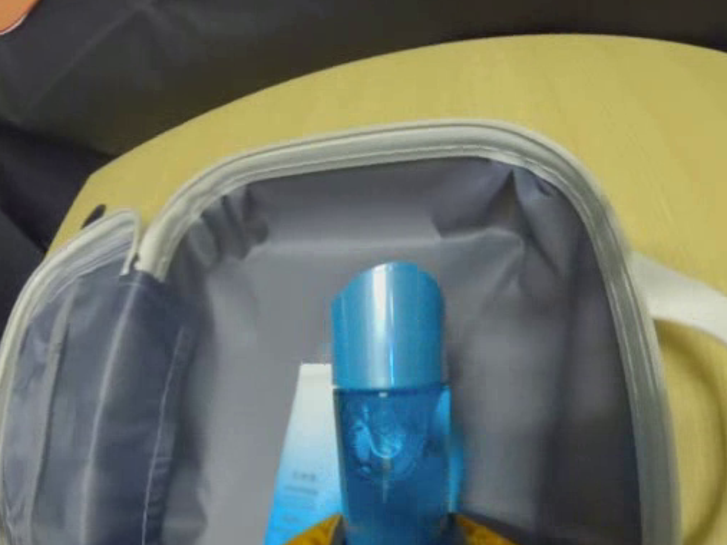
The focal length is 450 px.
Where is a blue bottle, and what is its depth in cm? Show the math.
Position in the image: (390, 306)
Edges: (339, 472), (451, 464)
Size in the image = sqrt((451 - 339)^2 + (472 - 464)^2) = 112 px
Real size: about 3.6 cm
Depth = focal length * real size / size in the image = 450 * 3.6 / 112 = 14.5 cm
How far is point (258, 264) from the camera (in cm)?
24.1
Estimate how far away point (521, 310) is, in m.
0.210
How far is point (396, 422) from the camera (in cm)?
13.2
